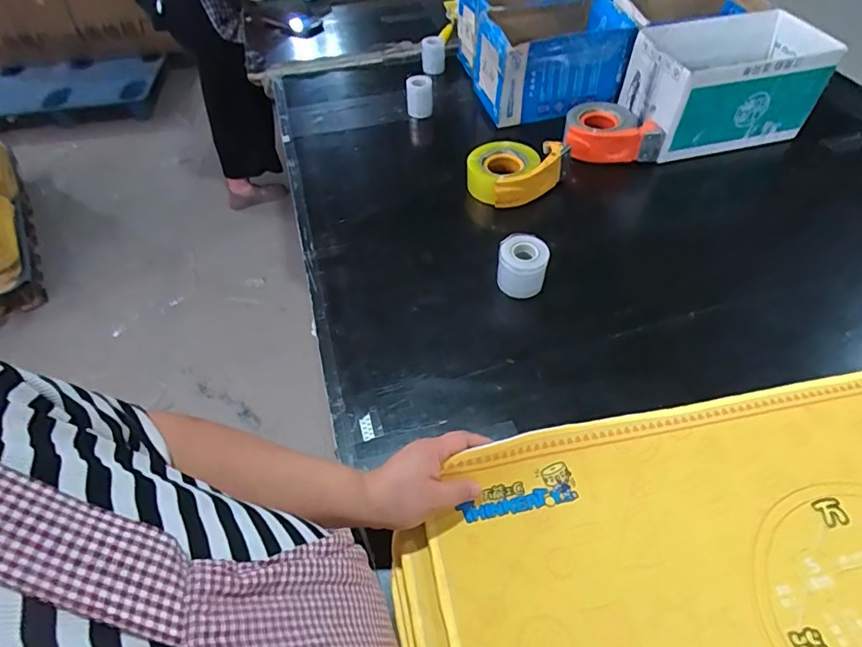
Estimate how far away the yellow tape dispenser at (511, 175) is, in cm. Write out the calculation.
Edge pixels: (466, 174), (560, 174)
True size ≈ 16.1 cm
Apparent size = 560 - 466 = 94 px
Focal length ≈ 490 px
Depth = focal length × true size / apparent size = 490 × 16.1 / 94 = 83.9 cm
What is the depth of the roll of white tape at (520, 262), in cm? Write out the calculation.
Edge pixels: (523, 233), (523, 299)
True size ≈ 9.4 cm
Apparent size = 299 - 233 = 66 px
Depth = focal length × true size / apparent size = 490 × 9.4 / 66 = 69.8 cm
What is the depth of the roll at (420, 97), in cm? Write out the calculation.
Edge pixels: (419, 74), (420, 119)
True size ≈ 8.9 cm
Apparent size = √((420 - 419)² + (119 - 74)²) = 45 px
Depth = focal length × true size / apparent size = 490 × 8.9 / 45 = 96.9 cm
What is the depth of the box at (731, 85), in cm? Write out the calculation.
Edge pixels: (617, 100), (835, 68)
True size ≈ 40.6 cm
Apparent size = √((835 - 617)² + (100 - 68)²) = 220 px
Depth = focal length × true size / apparent size = 490 × 40.6 / 220 = 90.4 cm
